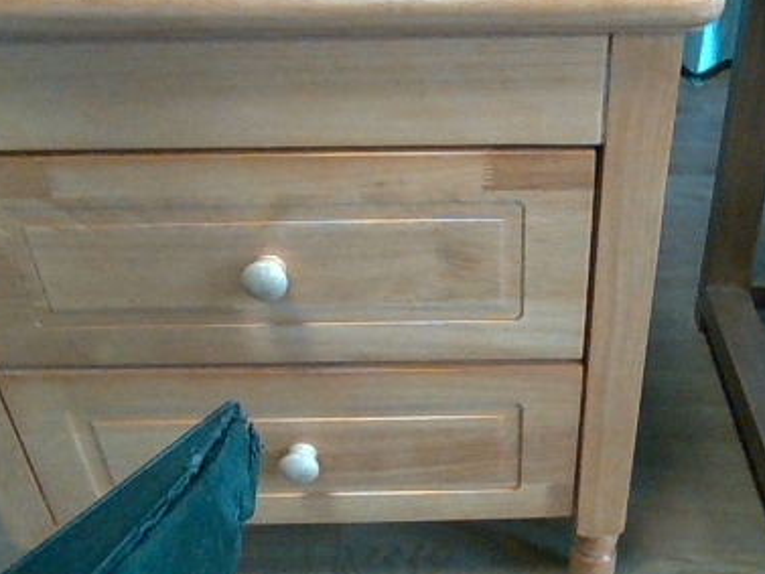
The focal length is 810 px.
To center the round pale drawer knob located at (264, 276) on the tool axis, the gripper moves 13.9 centimeters left and 17.3 centimeters down.
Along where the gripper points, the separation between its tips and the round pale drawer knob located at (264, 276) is 30.3 centimeters.
